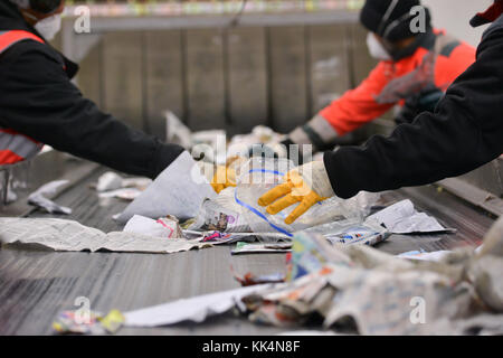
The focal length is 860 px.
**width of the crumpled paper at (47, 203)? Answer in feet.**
0.5 ft.

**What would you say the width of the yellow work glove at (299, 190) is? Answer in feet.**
0.4 ft.

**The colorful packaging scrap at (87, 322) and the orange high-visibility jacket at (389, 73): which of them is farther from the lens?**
The orange high-visibility jacket.

